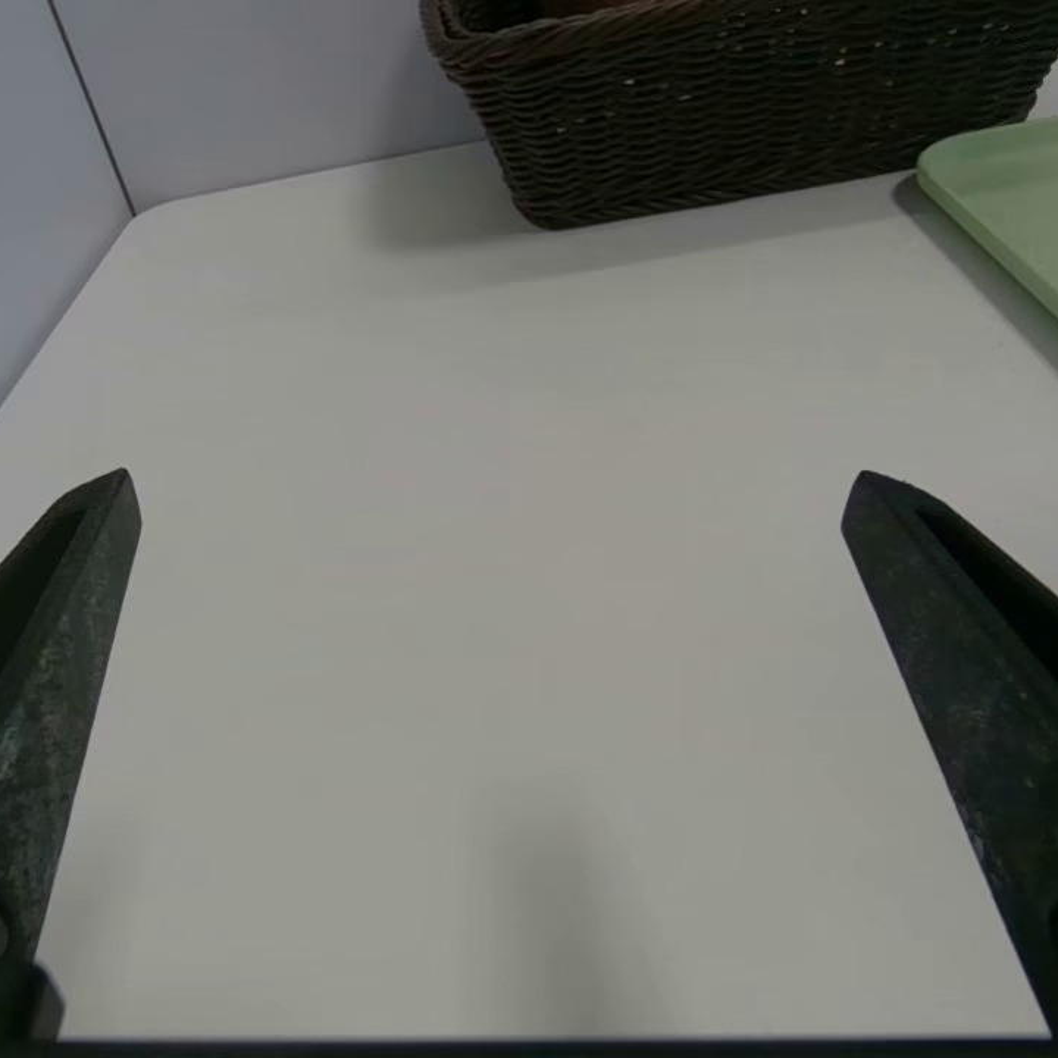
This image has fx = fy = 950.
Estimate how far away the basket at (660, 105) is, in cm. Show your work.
Real size ≈ 24.5 cm
Opposite edges: (478, 114), (1024, 114)
Size in the image = 1024 − 478 = 546 px
Distance from the camera = focal length × real size / size in the image = 950 × 24.5 / 546 = 42.6 cm
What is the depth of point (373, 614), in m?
0.29
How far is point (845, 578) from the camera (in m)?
0.26
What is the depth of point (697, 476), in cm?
30.3
